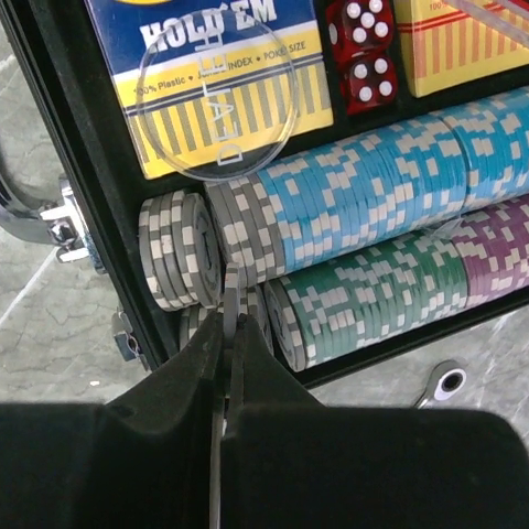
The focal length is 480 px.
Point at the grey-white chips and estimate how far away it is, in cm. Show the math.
Position in the image: (181, 248)
Edges: (171, 193), (187, 305)
Size in the image = sqrt((187 - 171)^2 + (305 - 193)^2) = 113 px
True size: about 3.7 cm
Distance from the camera = focal length * true size / size in the image = 480 * 3.7 / 113 = 15.7 cm
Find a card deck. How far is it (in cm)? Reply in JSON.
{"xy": [138, 66], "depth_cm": 13.7}
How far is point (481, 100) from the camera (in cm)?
17.2
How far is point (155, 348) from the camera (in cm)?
17.1
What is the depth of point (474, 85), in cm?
17.2
